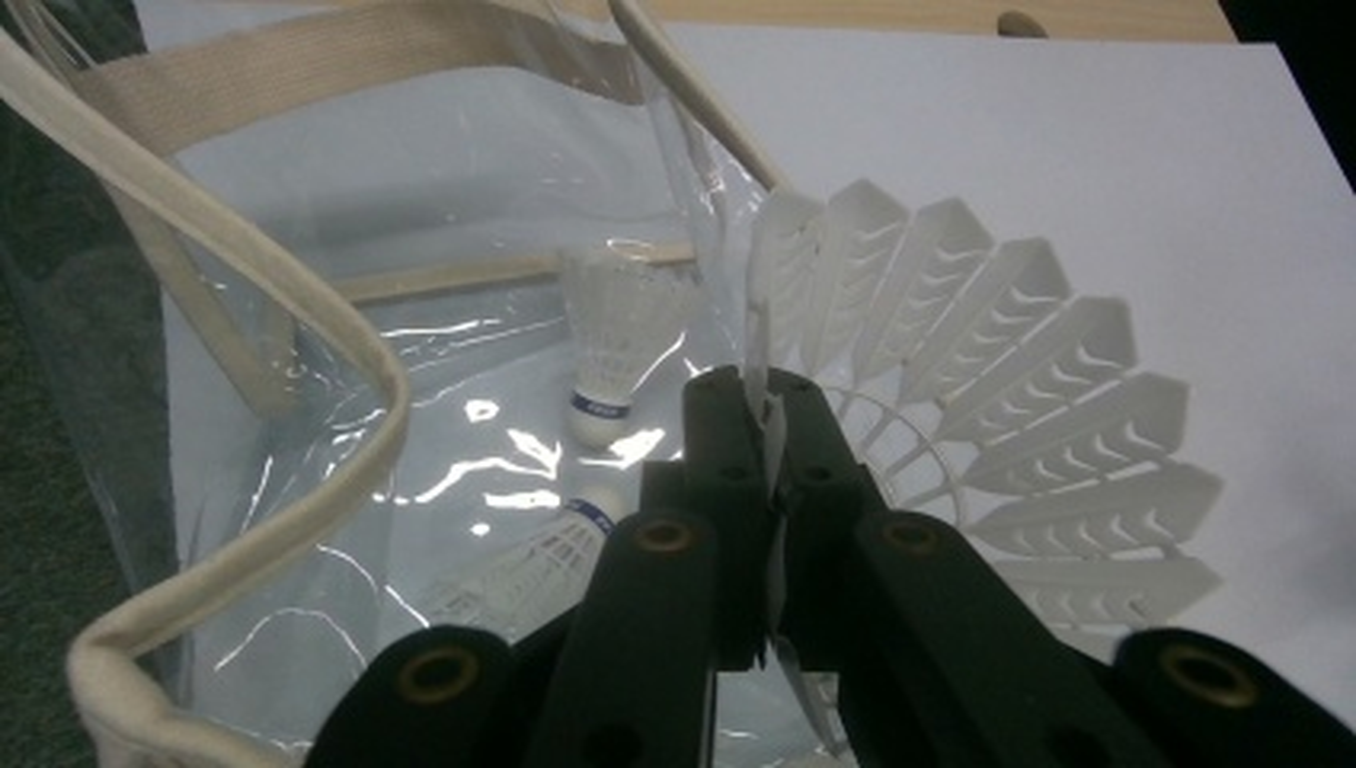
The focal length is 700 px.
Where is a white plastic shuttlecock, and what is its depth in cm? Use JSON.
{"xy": [628, 296], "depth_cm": 30.1}
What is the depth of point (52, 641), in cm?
80.0
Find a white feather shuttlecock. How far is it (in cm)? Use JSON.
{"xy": [1015, 433], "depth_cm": 16.3}
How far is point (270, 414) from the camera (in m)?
0.274
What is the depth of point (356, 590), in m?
0.266
